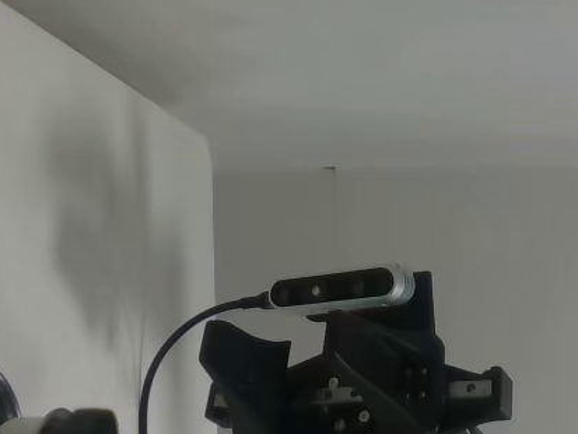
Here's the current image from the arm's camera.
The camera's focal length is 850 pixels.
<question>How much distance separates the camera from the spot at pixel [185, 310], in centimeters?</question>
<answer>approximately 69.8cm</answer>
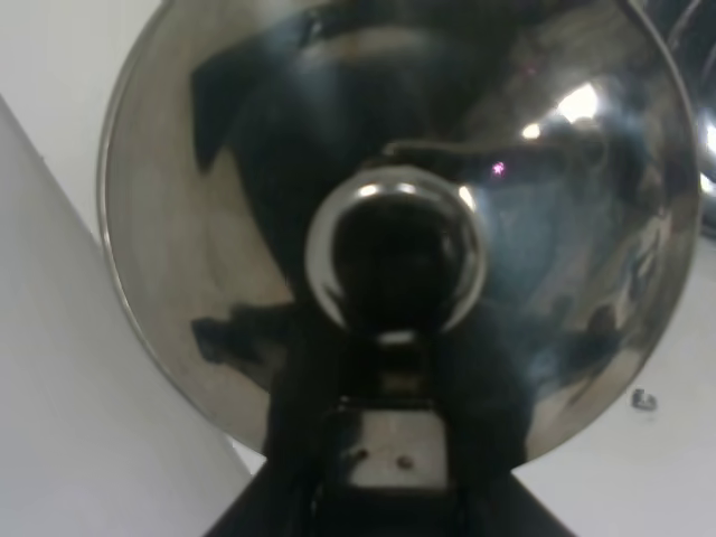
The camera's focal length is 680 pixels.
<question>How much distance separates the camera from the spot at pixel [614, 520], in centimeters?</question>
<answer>approximately 27.9cm</answer>
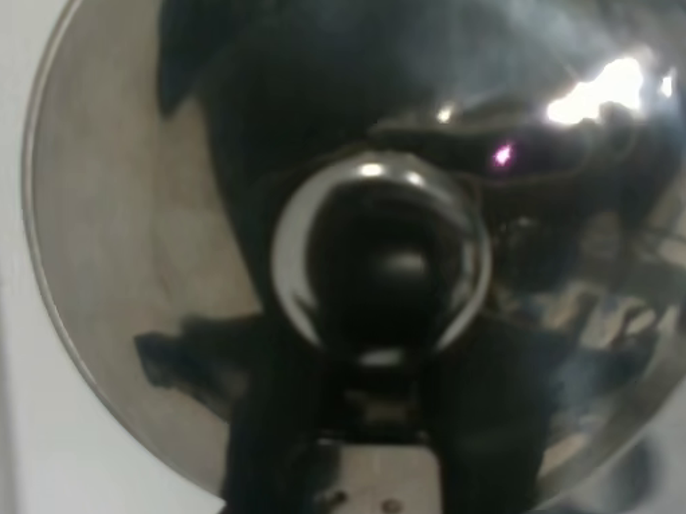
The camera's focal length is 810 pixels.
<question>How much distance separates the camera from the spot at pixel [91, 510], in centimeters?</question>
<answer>approximately 39.1cm</answer>
